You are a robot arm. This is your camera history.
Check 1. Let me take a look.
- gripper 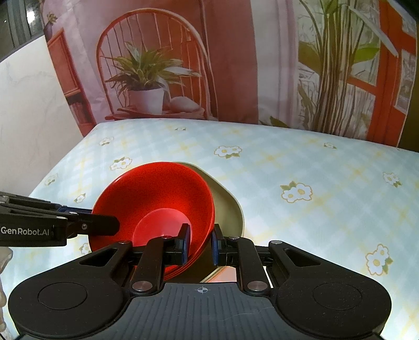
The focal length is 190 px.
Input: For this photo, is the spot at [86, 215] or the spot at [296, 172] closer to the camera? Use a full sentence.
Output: Measured from the camera, the closer of the spot at [86, 215] and the spot at [296, 172] is the spot at [86, 215].
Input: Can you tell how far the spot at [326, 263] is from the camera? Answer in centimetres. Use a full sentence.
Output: Relative to the camera, the spot at [326, 263] sits at a depth of 6.2 centimeters.
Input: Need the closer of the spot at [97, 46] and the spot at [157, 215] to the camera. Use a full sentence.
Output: Of the spot at [97, 46] and the spot at [157, 215], the shallower in depth is the spot at [157, 215].
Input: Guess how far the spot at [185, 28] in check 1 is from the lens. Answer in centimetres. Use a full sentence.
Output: Along the camera's viewing axis, the spot at [185, 28] in check 1 is 35.6 centimeters out.
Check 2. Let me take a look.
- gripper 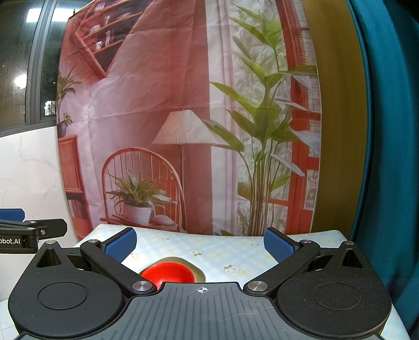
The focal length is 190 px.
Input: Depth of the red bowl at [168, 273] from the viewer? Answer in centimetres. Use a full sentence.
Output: The distance between the camera and the red bowl at [168, 273] comes out to 40.7 centimeters.
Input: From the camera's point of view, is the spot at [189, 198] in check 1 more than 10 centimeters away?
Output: yes
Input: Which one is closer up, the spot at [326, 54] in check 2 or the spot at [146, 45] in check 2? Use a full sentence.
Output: Of the spot at [326, 54] in check 2 and the spot at [146, 45] in check 2, nearest the camera position is the spot at [326, 54] in check 2.
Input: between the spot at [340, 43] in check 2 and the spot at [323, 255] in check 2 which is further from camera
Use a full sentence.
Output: For the spot at [340, 43] in check 2 versus the spot at [323, 255] in check 2, the deeper object is the spot at [340, 43] in check 2.
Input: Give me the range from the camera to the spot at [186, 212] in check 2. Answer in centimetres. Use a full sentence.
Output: The z-distance from the camera to the spot at [186, 212] in check 2 is 78.3 centimeters.
